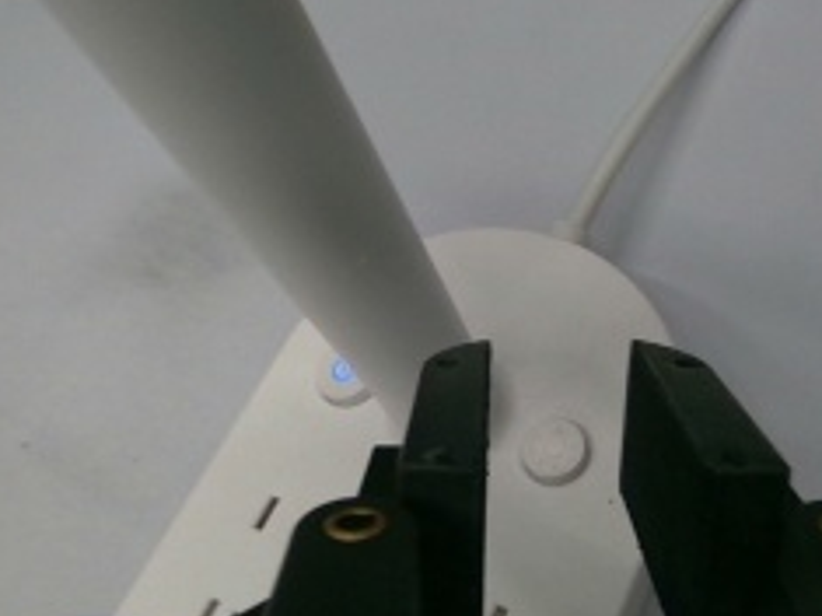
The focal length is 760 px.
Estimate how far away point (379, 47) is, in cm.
27.9
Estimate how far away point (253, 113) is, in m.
0.082
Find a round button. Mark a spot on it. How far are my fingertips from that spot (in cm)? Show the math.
Where the fingertips would meet: at (541, 390), depth ≈ 11.2 cm
Round button: at (557, 442), depth ≈ 15.6 cm
Ahead = object depth - fingertip depth = 15.6 - 11.2 = 4.4 cm
Right of the fingertips ≈ 0.7 cm
Down from the fingertips ≈ 1.3 cm
Distance = sqrt(ahead^2 + right^2 + down^2) = sqrt(4.4^2 + 0.7^2 + 1.3^2) = 4.6 cm
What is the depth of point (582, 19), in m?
0.259
